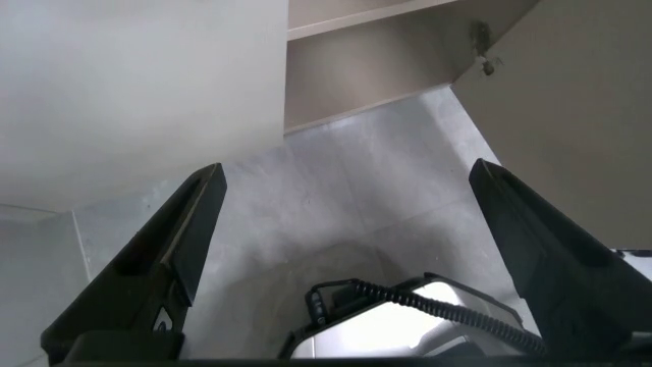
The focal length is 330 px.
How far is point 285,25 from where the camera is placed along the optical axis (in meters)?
0.294

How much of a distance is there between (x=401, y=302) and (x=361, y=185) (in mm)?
317

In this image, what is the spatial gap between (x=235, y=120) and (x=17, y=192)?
11.16 inches

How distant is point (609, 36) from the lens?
38.8cm

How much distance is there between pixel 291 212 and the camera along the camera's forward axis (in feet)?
2.332

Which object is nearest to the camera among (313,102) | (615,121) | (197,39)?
(197,39)

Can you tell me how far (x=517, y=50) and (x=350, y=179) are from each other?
0.386 meters

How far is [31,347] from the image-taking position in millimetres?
464

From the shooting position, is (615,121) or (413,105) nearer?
(615,121)

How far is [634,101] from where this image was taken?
0.395 metres

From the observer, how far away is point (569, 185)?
1.726ft

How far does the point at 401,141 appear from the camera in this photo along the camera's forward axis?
77.1 cm

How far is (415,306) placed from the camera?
0.476 metres

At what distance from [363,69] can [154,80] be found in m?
0.420

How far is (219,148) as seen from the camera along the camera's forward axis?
1.728ft

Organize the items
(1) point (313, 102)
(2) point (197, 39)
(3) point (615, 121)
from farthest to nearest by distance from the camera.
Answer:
1. (1) point (313, 102)
2. (3) point (615, 121)
3. (2) point (197, 39)

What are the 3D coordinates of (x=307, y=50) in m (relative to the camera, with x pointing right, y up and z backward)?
(-0.030, 0.252, -0.610)

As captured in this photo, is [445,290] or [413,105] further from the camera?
[413,105]

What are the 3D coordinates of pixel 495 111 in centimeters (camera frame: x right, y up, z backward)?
(30.8, 13.6, -59.1)

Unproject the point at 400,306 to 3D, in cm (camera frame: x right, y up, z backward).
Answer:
(11.4, -17.4, -48.6)

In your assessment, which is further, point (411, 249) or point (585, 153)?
point (411, 249)

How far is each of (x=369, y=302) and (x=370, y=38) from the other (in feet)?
1.577

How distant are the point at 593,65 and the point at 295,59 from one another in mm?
444
